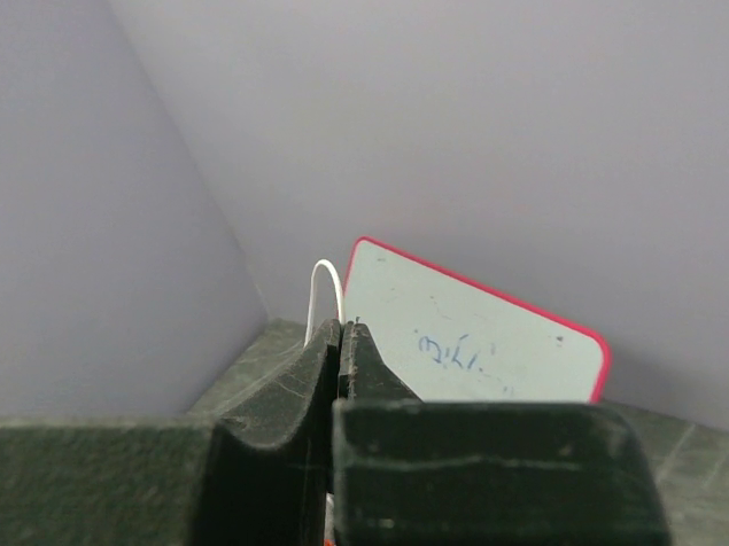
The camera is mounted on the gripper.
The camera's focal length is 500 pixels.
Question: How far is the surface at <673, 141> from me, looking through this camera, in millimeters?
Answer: Around 469 mm.

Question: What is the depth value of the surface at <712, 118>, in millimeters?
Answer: 441 mm.

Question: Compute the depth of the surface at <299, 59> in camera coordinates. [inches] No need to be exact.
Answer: Its depth is about 26 in.

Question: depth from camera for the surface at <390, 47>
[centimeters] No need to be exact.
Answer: Depth: 57 cm.

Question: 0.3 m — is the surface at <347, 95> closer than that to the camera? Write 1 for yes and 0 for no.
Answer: 0

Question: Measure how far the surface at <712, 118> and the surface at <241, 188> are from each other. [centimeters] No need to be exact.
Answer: 70 cm

